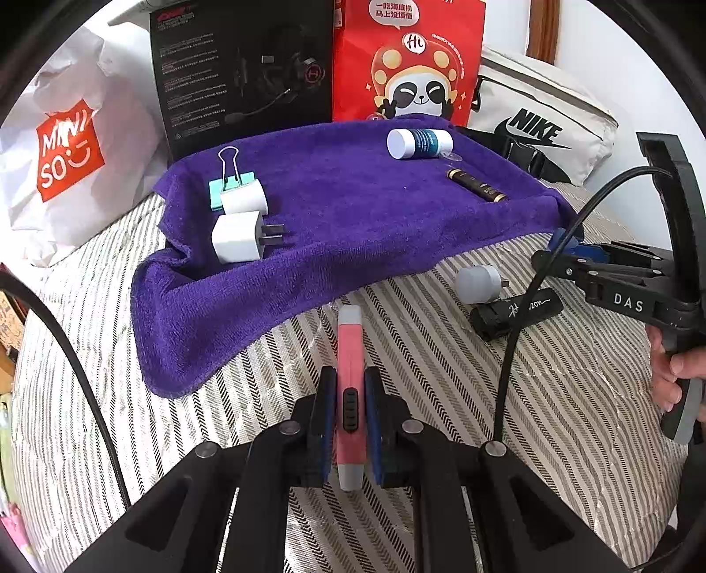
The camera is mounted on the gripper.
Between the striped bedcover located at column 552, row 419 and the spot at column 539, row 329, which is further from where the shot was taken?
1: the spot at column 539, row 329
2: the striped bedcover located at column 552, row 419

1

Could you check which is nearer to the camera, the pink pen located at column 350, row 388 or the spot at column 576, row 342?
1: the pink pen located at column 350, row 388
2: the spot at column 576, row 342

1

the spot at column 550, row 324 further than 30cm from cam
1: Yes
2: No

2

